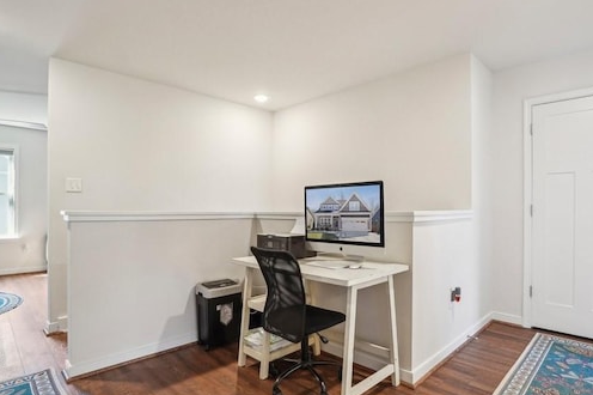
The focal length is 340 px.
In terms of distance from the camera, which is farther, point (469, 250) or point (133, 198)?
point (133, 198)

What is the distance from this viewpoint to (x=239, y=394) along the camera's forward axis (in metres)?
2.08

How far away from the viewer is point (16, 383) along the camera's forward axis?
226 centimetres

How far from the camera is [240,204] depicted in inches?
168

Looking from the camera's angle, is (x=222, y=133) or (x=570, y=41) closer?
(x=570, y=41)

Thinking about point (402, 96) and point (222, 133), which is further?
point (222, 133)

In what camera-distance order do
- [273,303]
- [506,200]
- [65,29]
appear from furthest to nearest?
1. [506,200]
2. [65,29]
3. [273,303]

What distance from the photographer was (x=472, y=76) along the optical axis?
291 cm

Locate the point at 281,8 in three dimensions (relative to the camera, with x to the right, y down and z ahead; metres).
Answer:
(-0.09, -1.23, 2.33)

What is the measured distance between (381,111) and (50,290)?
352 cm

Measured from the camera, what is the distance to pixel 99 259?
8.13 ft

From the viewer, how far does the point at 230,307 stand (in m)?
2.88

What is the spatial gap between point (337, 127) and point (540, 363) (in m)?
2.81

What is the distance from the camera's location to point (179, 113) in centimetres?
379

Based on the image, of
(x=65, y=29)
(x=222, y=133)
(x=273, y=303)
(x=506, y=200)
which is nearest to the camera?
(x=273, y=303)

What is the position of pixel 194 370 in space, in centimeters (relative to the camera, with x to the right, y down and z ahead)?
(-72, 123, 242)

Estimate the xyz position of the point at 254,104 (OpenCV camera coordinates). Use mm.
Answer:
(-514, -1138, 4355)

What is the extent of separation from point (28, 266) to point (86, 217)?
4872mm

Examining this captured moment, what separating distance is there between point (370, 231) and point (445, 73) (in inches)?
67.5

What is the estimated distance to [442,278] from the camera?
2.48 m

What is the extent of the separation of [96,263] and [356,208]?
6.11 feet

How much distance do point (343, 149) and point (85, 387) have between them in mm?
3014

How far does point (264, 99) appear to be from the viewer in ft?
13.7
